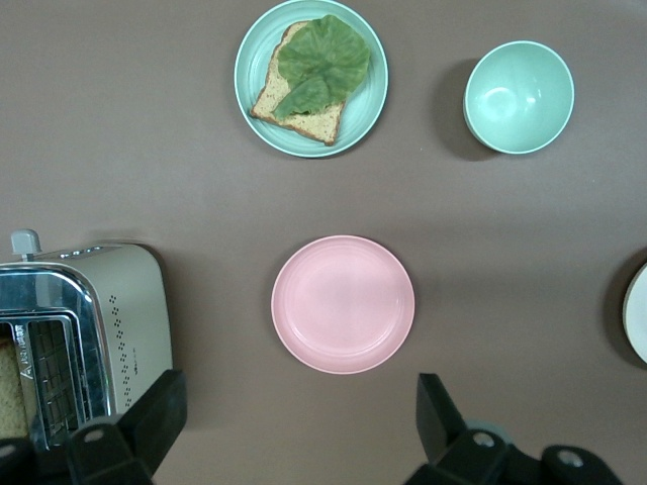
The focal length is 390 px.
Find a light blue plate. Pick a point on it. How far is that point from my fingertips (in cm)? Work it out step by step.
Where the fingertips would meet: at (302, 394), depth ≈ 16.4 cm
Light blue plate: at (365, 105), depth ≈ 51.5 cm
Ahead = object depth - fingertip depth = 51.5 - 16.4 = 35.1 cm
Right of the fingertips ≈ 6.1 cm
Down from the fingertips ≈ -24.8 cm
Total distance = sqrt(ahead^2 + right^2 + down^2) = sqrt(35.1^2 + 6.1^2 + (-24.8)^2) = 43.4 cm
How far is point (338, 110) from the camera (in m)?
0.51
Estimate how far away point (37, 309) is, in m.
0.38
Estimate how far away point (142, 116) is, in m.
0.53
